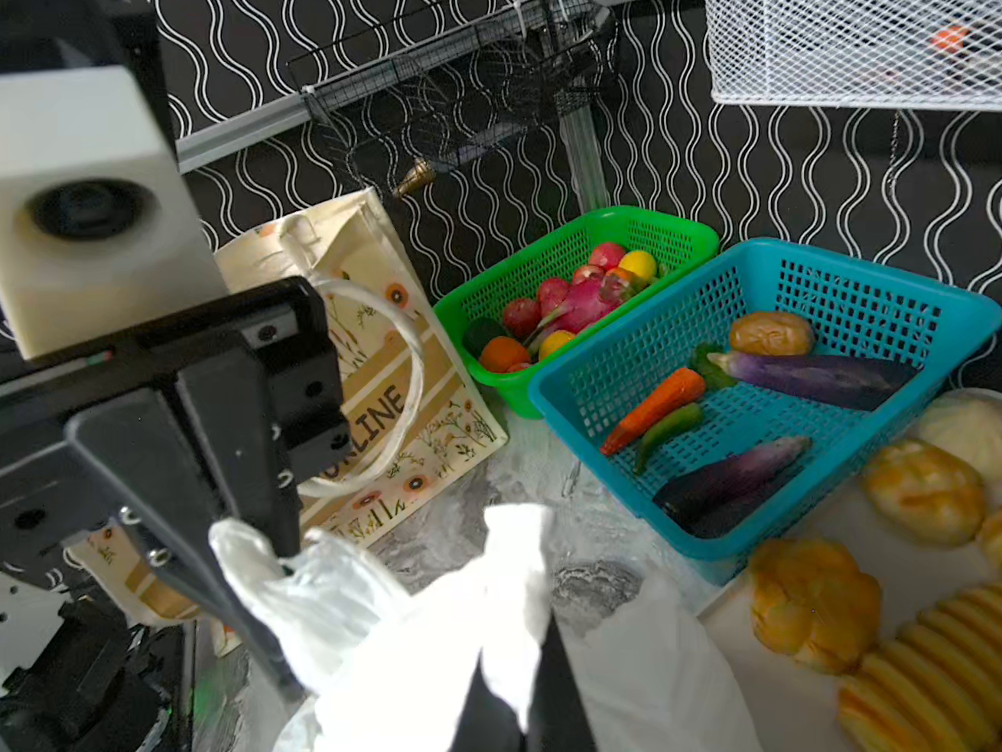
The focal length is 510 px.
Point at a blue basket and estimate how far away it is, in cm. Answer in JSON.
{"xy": [880, 313], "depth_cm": 51.3}
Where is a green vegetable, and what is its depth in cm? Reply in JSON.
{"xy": [687, 418], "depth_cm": 55.0}
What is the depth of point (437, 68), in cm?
68.9
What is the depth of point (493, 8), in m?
0.702
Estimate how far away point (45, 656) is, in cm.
38.2
